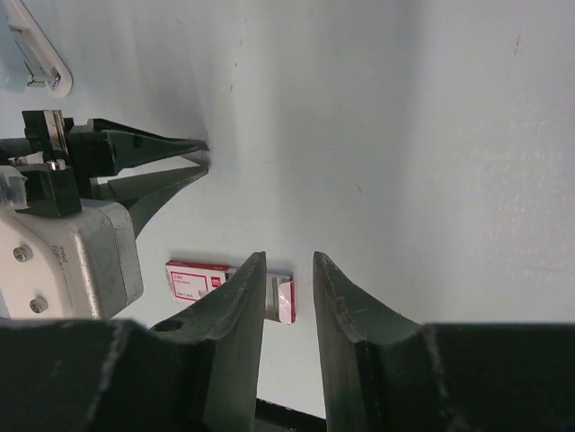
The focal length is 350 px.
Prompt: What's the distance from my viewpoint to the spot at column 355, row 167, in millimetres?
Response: About 234 mm.

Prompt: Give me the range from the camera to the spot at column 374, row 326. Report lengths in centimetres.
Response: About 7 cm.

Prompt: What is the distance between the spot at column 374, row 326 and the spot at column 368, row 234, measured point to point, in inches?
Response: About 7 in.

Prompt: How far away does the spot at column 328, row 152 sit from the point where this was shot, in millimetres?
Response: About 240 mm.

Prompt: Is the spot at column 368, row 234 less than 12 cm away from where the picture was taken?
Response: Nope.

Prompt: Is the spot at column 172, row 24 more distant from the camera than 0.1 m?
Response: Yep.

